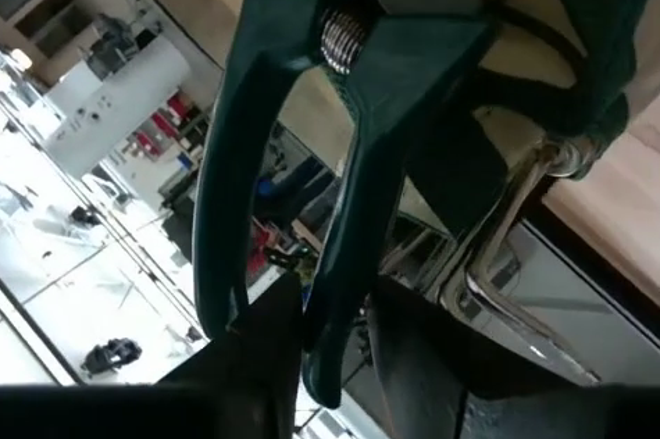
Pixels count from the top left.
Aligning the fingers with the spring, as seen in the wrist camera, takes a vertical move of 2.3 inches up.
